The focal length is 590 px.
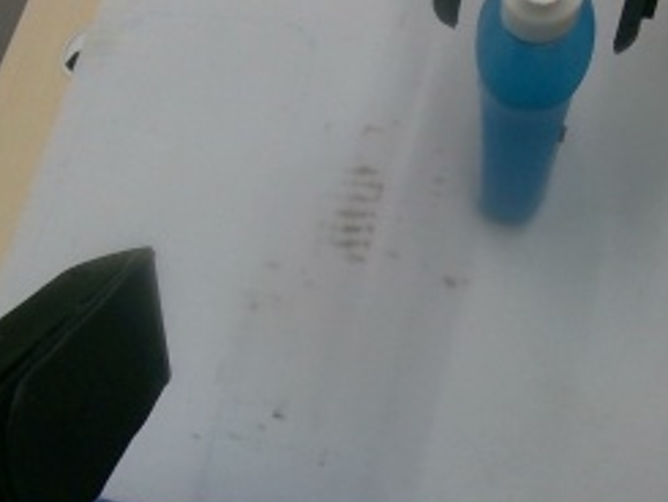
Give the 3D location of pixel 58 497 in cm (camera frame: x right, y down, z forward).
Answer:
(-3.2, 2.9, 7.2)

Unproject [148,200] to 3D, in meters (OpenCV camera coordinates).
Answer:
(-0.140, -0.038, 0.463)

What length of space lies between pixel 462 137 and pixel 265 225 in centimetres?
15.6

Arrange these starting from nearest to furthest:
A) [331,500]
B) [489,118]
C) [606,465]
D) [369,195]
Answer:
[489,118] → [606,465] → [331,500] → [369,195]

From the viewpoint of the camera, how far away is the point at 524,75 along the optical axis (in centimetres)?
24.8

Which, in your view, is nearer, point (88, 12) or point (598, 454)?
point (598, 454)

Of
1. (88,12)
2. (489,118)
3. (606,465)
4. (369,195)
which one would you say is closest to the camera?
(489,118)

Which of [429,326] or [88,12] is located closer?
[429,326]

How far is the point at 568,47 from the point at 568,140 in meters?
0.181

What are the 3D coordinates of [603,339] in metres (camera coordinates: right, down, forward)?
(0.173, 0.057, 0.367)

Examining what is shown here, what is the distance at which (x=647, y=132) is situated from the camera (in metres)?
0.399

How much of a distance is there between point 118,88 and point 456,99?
0.902ft

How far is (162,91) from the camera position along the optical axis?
1.604 ft

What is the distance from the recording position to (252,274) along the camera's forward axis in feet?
1.407

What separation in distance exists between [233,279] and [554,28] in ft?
0.912

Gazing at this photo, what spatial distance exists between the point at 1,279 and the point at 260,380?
22.4 centimetres

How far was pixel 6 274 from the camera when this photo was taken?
47.1 cm

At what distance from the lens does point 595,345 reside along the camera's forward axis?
36.7 centimetres

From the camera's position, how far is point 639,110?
0.404m

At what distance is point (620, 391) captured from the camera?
357 mm

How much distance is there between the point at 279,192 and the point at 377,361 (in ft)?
0.473

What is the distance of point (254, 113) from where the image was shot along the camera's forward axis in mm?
465

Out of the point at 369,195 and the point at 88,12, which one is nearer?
the point at 369,195
